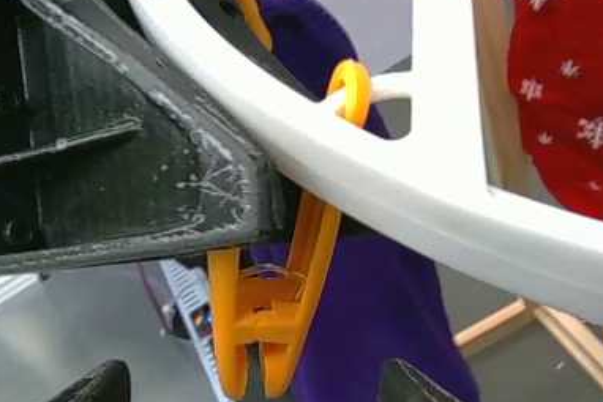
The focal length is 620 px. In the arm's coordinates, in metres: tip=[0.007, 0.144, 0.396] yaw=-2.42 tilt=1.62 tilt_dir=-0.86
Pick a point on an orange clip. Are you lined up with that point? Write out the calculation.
Orange clip: pixel (267, 312)
Where the gripper would land if lowered vertically: (254, 369)
Gap right in the picture: about 0.009 m
Gap up in the picture: about 0.003 m
Picture right, in the arm's axes = (cos(yaw), sin(yaw)) = (cos(-2.42), sin(-2.42)) = (-0.751, -0.661)
Picture up, in the arm's axes = (-sin(yaw), cos(yaw)) = (0.661, -0.751)
Move = gap right * picture right + gap up * picture up = 0.009 * (-0.751, -0.661) + 0.003 * (0.661, -0.751) = (-0.005, -0.008) m
New position = tip + move = (0.007, 0.144) + (-0.005, -0.008) = (0.002, 0.136) m
Distance to move = sqrt((-0.005)^2 + (-0.008)^2) = 0.009 m
Lined up (within 0.02 m)? 0.009 < 0.02, so yes
